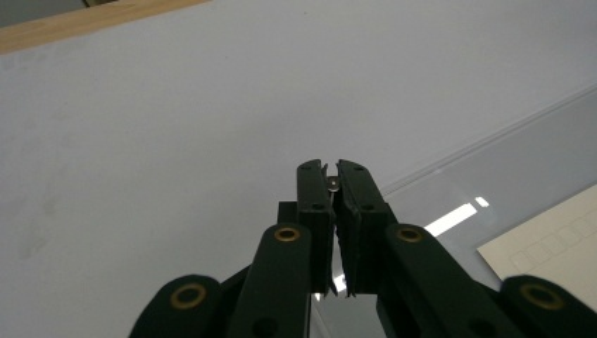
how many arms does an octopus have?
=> An octopus has eight arms.
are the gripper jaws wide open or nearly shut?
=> Nearly shut
What distance is the spot at pixel (299, 76) from the camera at?
=> 22.4 cm
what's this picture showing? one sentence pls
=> A wrist-camera view of a black gripper over a pale work surface, with a clear panel and a cream rectangle at the right.
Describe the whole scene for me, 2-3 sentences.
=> A black two-finger gripper with brass-coloured rings at its joints points out over a pale grey-white surface. On the right there's a clear, shiny panel with bright reflections and part of a cream rectangle with a row of faint small boxes. A strip of light wood runs along the top left.
